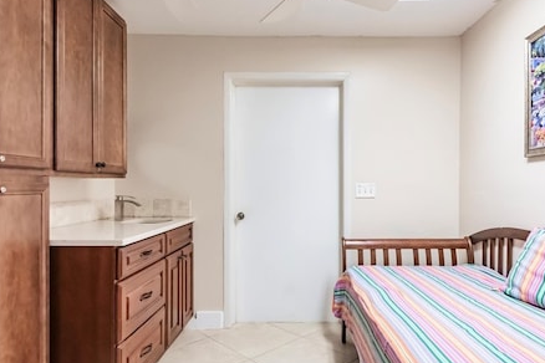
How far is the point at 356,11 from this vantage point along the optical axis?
2.25 m

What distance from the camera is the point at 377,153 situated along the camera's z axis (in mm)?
2673

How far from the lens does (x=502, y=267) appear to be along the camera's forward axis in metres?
2.01

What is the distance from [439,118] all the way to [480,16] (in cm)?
76

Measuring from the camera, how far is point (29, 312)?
1.53 metres

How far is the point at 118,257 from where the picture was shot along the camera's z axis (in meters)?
1.64

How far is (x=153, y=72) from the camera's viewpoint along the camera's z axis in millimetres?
2753

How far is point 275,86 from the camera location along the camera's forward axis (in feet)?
9.23

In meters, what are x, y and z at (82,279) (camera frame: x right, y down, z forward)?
(-0.90, 0.47, 1.65)

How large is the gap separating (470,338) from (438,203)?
1683mm

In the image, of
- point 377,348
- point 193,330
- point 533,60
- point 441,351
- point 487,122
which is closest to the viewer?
point 441,351

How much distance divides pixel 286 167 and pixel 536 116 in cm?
173

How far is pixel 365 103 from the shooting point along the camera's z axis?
2.68 metres

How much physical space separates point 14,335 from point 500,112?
2.88 m

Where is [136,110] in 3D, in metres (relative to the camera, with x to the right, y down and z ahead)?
(-1.09, -0.58, 2.76)

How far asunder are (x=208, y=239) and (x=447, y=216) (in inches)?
77.9

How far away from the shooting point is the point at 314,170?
280 centimetres

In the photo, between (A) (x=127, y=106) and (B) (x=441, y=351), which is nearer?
(B) (x=441, y=351)

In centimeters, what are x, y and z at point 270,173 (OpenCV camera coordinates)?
(0, -7, 282)

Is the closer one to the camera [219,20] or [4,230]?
[4,230]

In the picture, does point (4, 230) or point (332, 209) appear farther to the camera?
point (332, 209)

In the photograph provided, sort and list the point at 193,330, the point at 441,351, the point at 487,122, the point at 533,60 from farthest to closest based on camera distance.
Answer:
the point at 193,330, the point at 487,122, the point at 533,60, the point at 441,351

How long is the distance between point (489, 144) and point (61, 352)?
2796 millimetres
